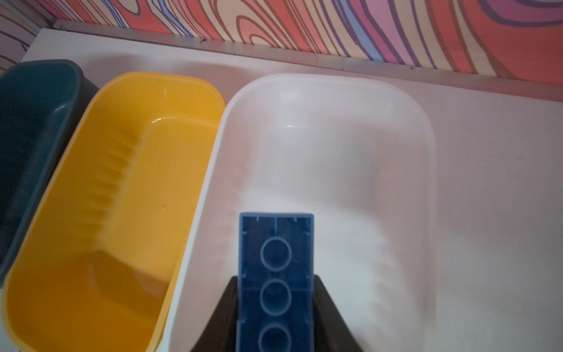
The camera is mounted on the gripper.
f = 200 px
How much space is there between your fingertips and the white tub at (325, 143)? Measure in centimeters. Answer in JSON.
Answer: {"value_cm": 15.8}
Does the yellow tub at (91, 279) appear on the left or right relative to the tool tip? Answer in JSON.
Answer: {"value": "left"}
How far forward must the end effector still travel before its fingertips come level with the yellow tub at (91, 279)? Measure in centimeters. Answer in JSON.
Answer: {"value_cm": 9.0}
